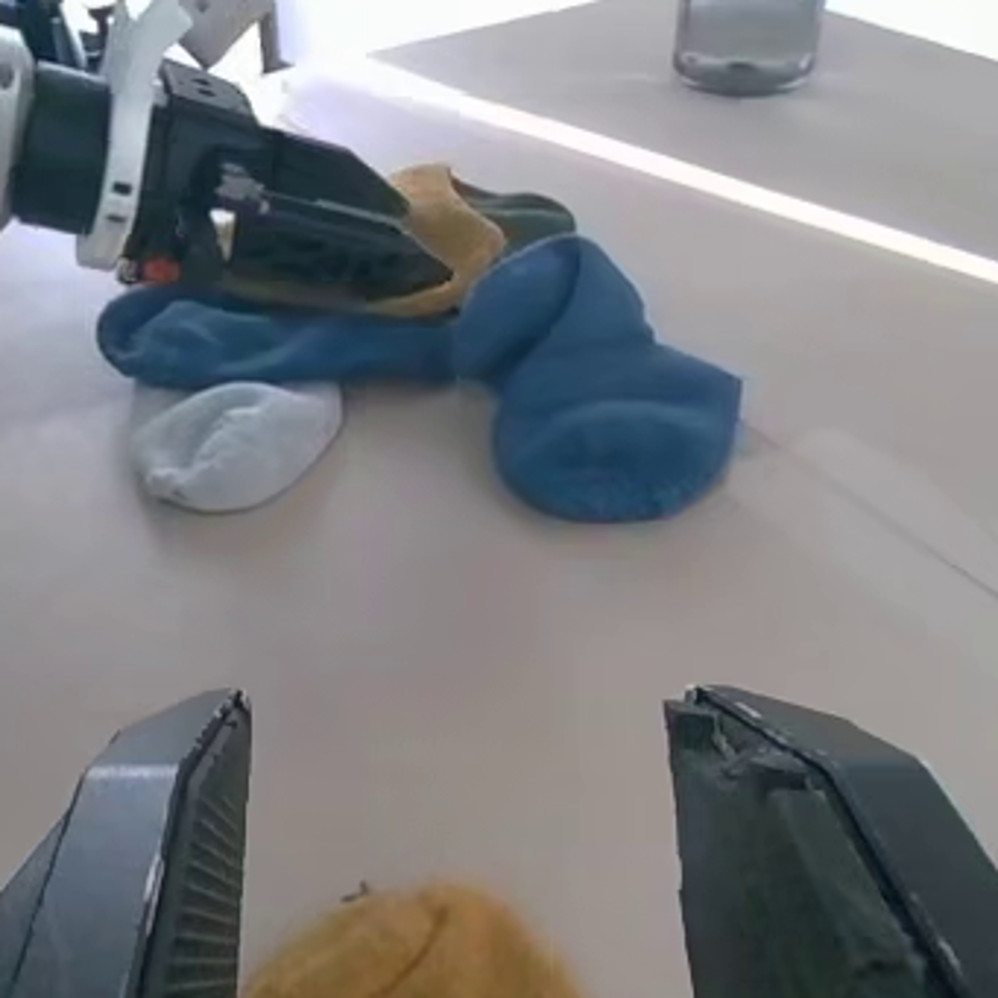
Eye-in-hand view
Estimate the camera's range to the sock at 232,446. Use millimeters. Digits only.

386

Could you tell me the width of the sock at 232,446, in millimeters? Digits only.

68

